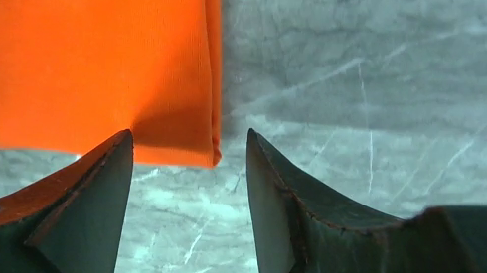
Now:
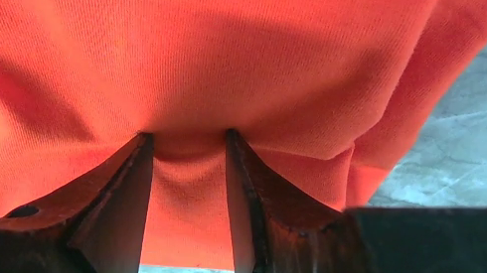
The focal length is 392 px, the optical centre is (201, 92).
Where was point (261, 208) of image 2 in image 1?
on the gripper
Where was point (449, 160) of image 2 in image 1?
[309, 128]
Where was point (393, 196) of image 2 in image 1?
hidden
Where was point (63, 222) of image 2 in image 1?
on the gripper
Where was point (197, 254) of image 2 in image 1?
hidden
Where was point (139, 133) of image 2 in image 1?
moved
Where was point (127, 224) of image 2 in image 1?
on the gripper
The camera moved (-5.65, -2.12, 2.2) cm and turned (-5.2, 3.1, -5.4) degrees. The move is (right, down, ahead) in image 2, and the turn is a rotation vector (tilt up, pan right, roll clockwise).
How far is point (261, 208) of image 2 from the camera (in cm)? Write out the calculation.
In image 1: it moves with the camera, so can't triangulate
Estimated depth ≈ 7.7 cm
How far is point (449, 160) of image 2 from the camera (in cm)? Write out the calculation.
In image 1: (309, 128)
Lens distortion: small
Corrected for the turn = (309, 128) rotated by (5.2, -3.1, 5.4) degrees = (284, 101)
Disparity in x = 284 - 449 = -165 px
Pixels from centre = 284 - 201 = 83 px
Depth = (focal length · move right - pixels from centre · move ahead) / disparity = (392 · (-5.65) - 83 · 2.2) / (-165) = (-2214.8 - 182.6) / (-165) = -2397.4 / (-165) = 14.5 cm
